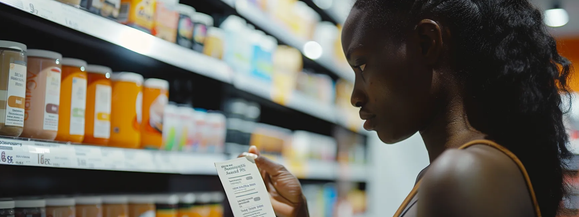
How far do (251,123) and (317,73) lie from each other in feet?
4.53

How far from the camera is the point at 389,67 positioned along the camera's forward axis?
90cm

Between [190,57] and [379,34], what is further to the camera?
[190,57]

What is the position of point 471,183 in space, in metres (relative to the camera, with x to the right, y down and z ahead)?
(0.24, 0.10, 0.67)

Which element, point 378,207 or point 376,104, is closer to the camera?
point 376,104

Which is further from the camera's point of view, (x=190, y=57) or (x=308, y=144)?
(x=308, y=144)

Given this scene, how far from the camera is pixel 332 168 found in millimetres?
3158

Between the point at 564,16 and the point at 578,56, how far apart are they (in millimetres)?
1112

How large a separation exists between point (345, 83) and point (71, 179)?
234 cm

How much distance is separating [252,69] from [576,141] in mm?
3164

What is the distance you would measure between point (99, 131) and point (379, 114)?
780mm

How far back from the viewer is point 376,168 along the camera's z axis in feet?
13.1

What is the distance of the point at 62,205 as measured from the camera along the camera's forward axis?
1.25m

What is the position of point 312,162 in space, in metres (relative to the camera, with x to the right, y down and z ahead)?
(0.13, 0.31, 2.86)

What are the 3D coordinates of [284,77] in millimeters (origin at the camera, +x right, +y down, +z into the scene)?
(-26, -159, 2595)

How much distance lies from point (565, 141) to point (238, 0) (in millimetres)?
1500

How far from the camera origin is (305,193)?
119 inches

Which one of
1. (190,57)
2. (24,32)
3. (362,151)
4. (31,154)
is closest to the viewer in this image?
(31,154)

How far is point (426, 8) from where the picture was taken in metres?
0.89

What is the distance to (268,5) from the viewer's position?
249 cm

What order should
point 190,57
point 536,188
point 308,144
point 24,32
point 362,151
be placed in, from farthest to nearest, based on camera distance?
point 362,151 > point 308,144 > point 190,57 > point 24,32 > point 536,188

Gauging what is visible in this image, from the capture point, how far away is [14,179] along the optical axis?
150cm

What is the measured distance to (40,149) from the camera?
1.11 metres
